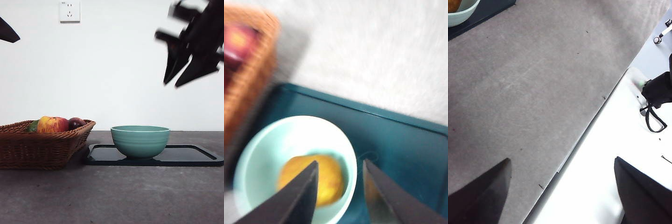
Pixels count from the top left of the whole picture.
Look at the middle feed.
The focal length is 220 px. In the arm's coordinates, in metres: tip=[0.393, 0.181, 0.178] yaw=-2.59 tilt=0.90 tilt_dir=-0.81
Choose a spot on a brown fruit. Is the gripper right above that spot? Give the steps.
Brown fruit: pixel (329, 179)
Spot straight below the gripper: (371, 201)
Offset right in the picture: about -0.036 m
Offset up in the picture: about 0.015 m
Picture right, in the arm's axes = (cos(yaw), sin(yaw)) = (cos(-2.59), sin(-2.59)) = (-0.852, -0.524)
Picture up, in the arm's axes = (-sin(yaw), cos(yaw)) = (0.524, -0.852)
Move = offset right * picture right + offset up * picture up = -0.036 * (-0.852, -0.524) + 0.015 * (0.524, -0.852) = (0.039, 0.006) m
Target = tip + move = (0.393, 0.181) + (0.039, 0.006) = (0.432, 0.187) m
Length of the move = sqrt(0.039^2 + 0.006^2) = 0.039 m
Lined up (within 0.02 m)? 0.039 >= 0.02, so no
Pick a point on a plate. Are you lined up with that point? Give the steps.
Plate: pixel (408, 144)
Spot straight below the gripper: (371, 201)
Offset right in the picture: about 0.049 m
Offset up in the picture: about 0.063 m
Picture right, in the arm's axes = (cos(yaw), sin(yaw)) = (cos(-2.59), sin(-2.59)) = (-0.852, -0.524)
Picture up, in the arm's axes = (-sin(yaw), cos(yaw)) = (0.524, -0.852)
Move = offset right * picture right + offset up * picture up = 0.049 * (-0.852, -0.524) + 0.063 * (0.524, -0.852) = (-0.009, -0.079) m
Target = tip + move = (0.393, 0.181) + (-0.009, -0.079) = (0.384, 0.102) m
Length of the move = sqrt((-0.009)^2 + (-0.079)^2) = 0.080 m
Lined up (within 0.02 m)? 0.080 >= 0.02, so no
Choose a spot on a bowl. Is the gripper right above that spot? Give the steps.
Bowl: pixel (254, 158)
Spot straight below the gripper: (371, 201)
Offset right in the picture: about -0.118 m
Offset up in the picture: about 0.037 m
Picture right, in the arm's axes = (cos(yaw), sin(yaw)) = (cos(-2.59), sin(-2.59)) = (-0.852, -0.524)
Picture up, in the arm's axes = (-sin(yaw), cos(yaw)) = (0.524, -0.852)
Move = offset right * picture right + offset up * picture up = -0.118 * (-0.852, -0.524) + 0.037 * (0.524, -0.852) = (0.120, 0.030) m
Target = tip + move = (0.393, 0.181) + (0.120, 0.030) = (0.513, 0.211) m
Length of the move = sqrt(0.120^2 + 0.030^2) = 0.124 m
Lined up (within 0.02 m)? 0.124 >= 0.02, so no
